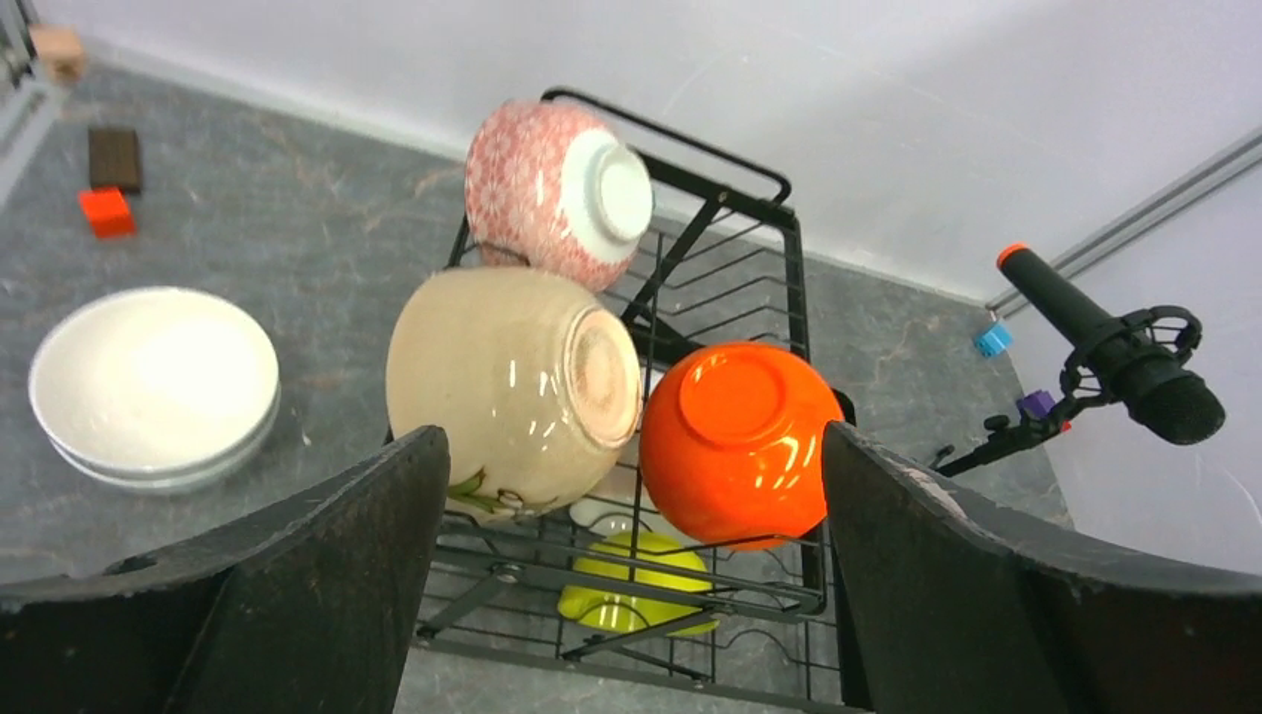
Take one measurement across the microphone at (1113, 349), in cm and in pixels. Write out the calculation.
True span: about 20.4 cm
Edge pixels: (1012, 284), (1223, 421)
Span in pixels = sqrt((1223 - 1012)^2 + (421 - 284)^2) = 252 px
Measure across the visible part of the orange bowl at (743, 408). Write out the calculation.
True span: about 9.6 cm
Edge pixels: (721, 542), (755, 344)
Span in pixels = sqrt((755 - 721)^2 + (542 - 344)^2) = 201 px
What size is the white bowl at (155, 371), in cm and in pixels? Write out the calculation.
True span: about 12.3 cm
Edge pixels: (154, 287), (154, 491)
Span in pixels = 491 - 287 = 204 px
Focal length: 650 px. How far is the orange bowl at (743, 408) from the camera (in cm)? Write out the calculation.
Distance from the camera = focal length * true span / span in pixels = 650 * 9.6 / 201 = 31.0 cm
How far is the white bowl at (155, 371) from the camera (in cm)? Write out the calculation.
Distance from the camera = focal length * true span / span in pixels = 650 * 12.3 / 204 = 39.2 cm
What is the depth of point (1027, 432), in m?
0.547
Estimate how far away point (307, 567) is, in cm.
8.5
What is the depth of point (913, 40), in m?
0.611
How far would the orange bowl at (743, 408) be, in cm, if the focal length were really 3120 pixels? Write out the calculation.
Distance from the camera = focal length * true span / span in pixels = 3120 * 9.6 / 201 = 149.0 cm
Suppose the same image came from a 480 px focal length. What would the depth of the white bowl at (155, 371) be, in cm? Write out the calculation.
Distance from the camera = focal length * true span / span in pixels = 480 * 12.3 / 204 = 28.9 cm
